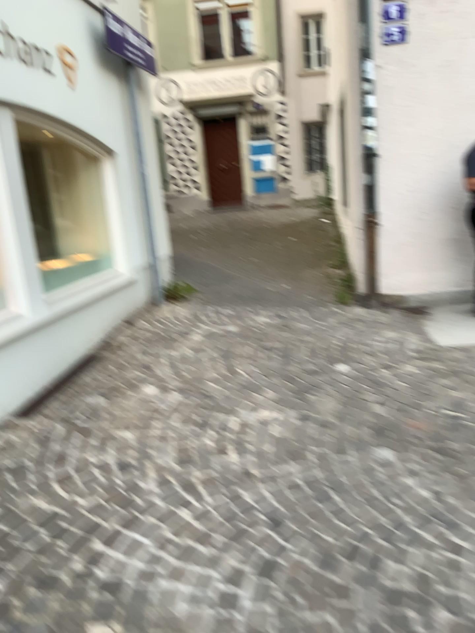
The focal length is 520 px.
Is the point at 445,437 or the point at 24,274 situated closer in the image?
the point at 445,437

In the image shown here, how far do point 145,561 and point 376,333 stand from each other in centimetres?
290

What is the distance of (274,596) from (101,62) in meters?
4.52

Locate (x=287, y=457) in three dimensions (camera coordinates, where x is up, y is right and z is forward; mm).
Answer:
(-732, 248, 2674)

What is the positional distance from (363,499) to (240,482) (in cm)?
57

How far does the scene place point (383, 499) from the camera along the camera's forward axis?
2.33 meters

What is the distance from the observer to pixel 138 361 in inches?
157

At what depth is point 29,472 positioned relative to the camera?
8.55 ft

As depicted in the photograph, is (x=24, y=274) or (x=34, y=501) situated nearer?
(x=34, y=501)

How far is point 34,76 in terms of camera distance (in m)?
3.52

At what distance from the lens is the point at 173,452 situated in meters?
2.73

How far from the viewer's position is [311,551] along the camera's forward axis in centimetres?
203

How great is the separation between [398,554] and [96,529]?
1225mm

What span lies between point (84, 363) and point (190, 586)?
7.93 ft

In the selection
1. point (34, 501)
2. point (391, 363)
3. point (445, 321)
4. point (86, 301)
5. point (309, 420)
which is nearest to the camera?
point (34, 501)

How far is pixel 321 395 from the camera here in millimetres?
3314

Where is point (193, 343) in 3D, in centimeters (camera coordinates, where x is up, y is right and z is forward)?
(-24, -38, 434)

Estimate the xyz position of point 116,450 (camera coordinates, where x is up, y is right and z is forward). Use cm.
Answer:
(-72, -65, 277)

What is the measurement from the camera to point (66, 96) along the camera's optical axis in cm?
395

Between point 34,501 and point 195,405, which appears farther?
point 195,405

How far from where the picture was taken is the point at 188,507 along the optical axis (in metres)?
2.31

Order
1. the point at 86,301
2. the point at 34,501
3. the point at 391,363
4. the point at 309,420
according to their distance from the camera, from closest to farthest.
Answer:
the point at 34,501, the point at 309,420, the point at 391,363, the point at 86,301

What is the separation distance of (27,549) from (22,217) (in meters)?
2.10
